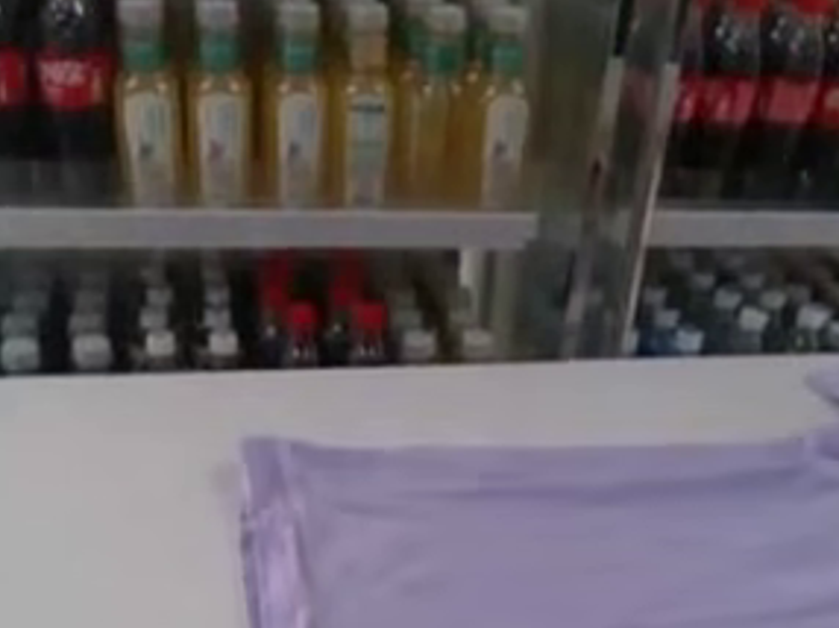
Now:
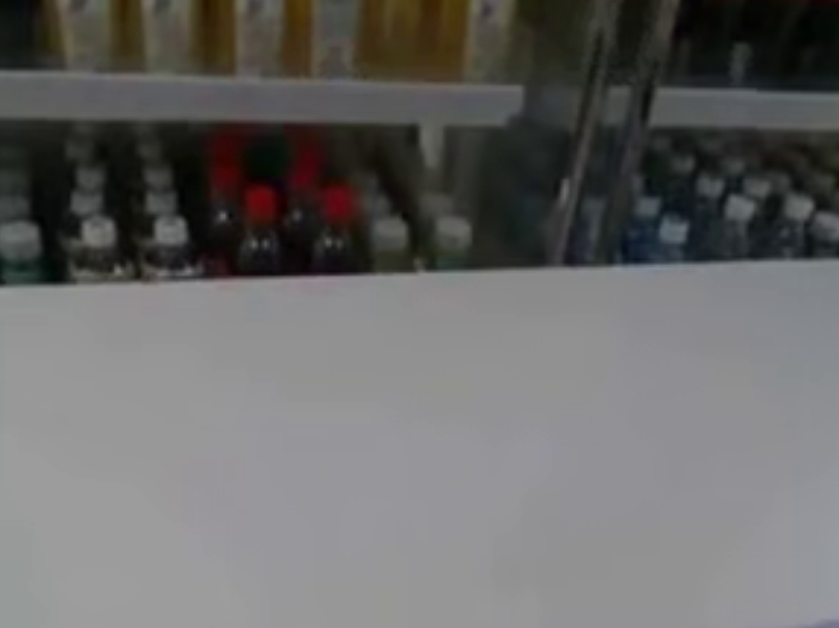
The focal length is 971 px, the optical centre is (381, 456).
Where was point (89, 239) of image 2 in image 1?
[152, 349]
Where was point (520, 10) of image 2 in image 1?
[530, 148]
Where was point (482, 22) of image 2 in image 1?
[496, 159]
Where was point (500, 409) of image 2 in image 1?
[410, 469]
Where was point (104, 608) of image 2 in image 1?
[71, 596]
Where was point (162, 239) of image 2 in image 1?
[216, 349]
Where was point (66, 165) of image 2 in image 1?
[138, 287]
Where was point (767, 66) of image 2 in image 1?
[770, 190]
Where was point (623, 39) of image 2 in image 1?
[622, 169]
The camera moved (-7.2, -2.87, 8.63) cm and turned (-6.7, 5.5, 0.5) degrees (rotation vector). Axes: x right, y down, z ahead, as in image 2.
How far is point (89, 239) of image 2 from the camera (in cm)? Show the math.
In image 1: (152, 349)
Lens distortion: small
Without the rotation = (152, 349) rotated by (6.7, -5.5, -0.5) degrees = (44, 230)
Disparity in x = 44 - 89 = -45 px
Pixels from centre = 44 - 381 = -337 px
Depth = (focal length * move right - pixels from centre * move ahead) / disparity = (971 * (-7.2) - (-337) * 8.63) / (-45) = (-6991.2 - (-2908.31)) / (-45) = -4082.89 / (-45) = 90.7 cm
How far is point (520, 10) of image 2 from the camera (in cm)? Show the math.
In image 1: (530, 148)
Lens distortion: small
Without the rotation = (530, 148) rotated by (6.7, -5.5, -0.5) degrees = (437, 21)
Disparity in x = 437 - 520 = -83 px
Pixels from centre = 437 - 381 = 56 px
Depth = (focal length * move right - pixels from centre * move ahead) / disparity = (971 * (-7.2) - 56 * 8.63) / (-83) = (-6991.2 - 483.28) / (-83) = -7474.48 / (-83) = 90.1 cm
